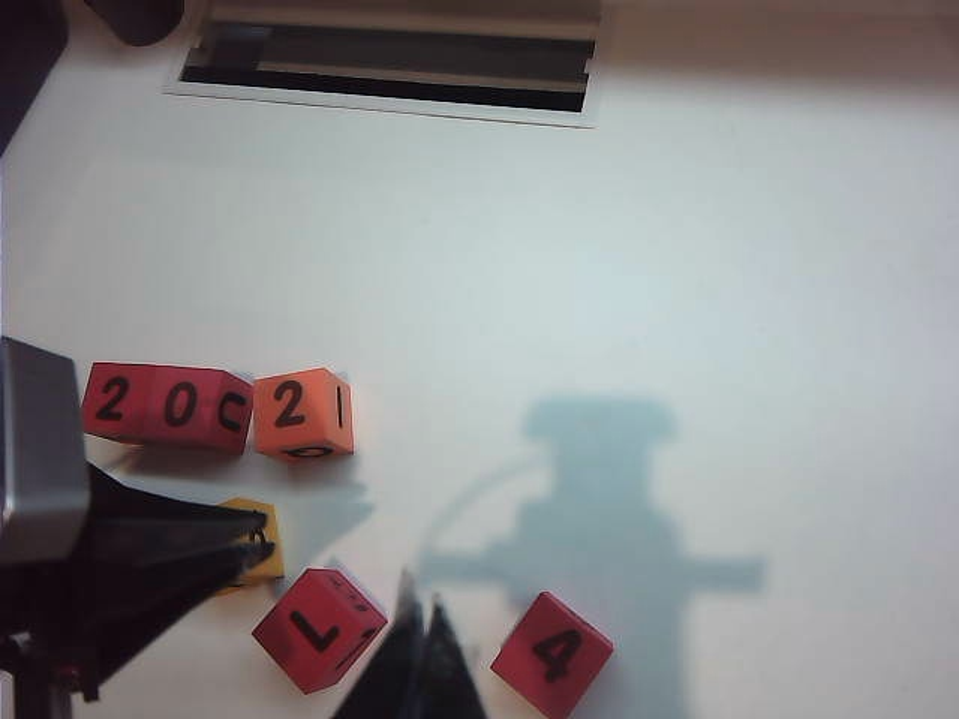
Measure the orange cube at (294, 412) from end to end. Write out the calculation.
Real span ~ 6.6 cm
Opposite edges: (253, 412), (351, 412)
Span in pixels = 351 - 253 = 98 px
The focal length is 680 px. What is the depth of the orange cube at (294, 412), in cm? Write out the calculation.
Distance = focal length * real span / span in pixels = 680 * 6.6 / 98 = 45.8 cm
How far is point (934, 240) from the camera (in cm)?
47.4
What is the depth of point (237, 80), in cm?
62.0
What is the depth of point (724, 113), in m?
0.531
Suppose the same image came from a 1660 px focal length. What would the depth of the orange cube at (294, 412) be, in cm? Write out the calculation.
Distance = focal length * real span / span in pixels = 1660 * 6.6 / 98 = 111.8 cm
